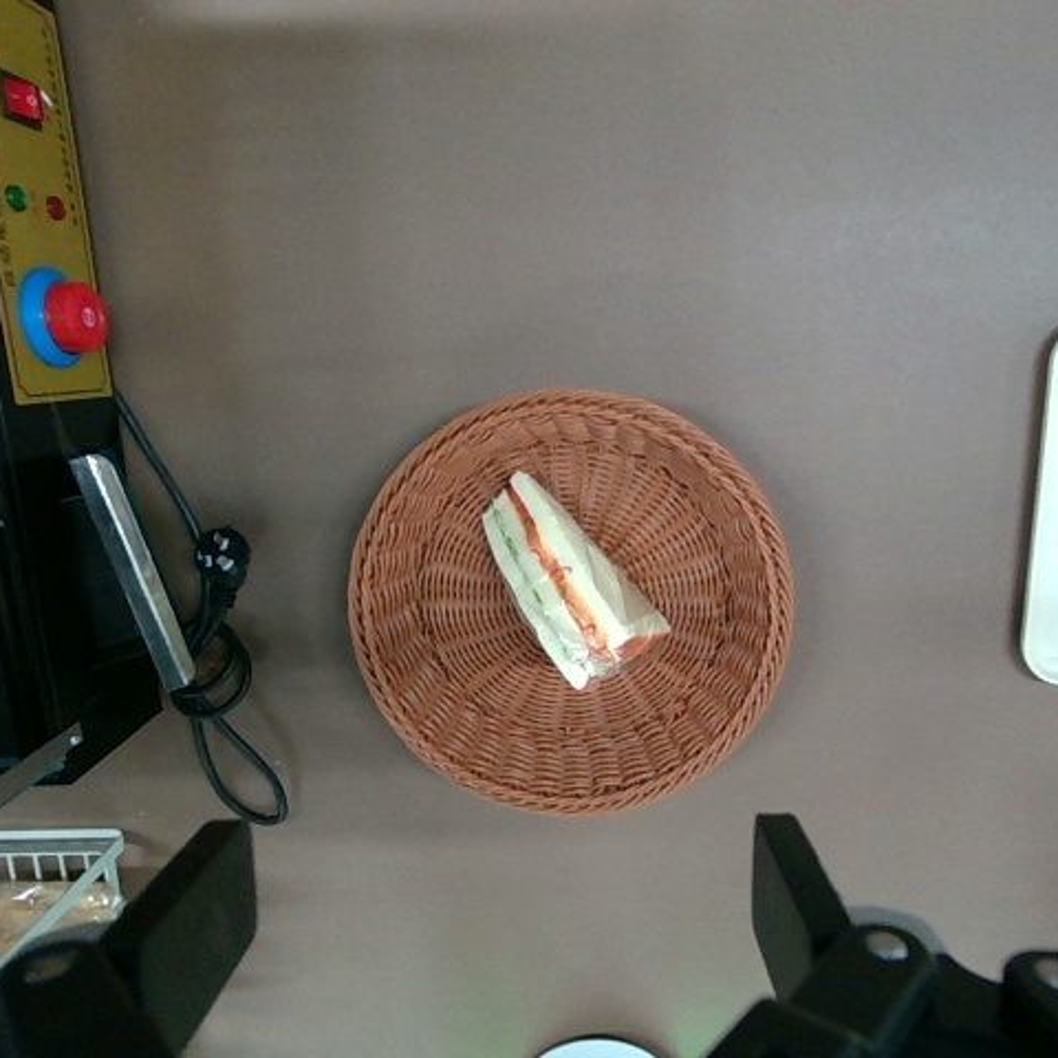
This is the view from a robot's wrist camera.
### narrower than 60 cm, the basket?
yes

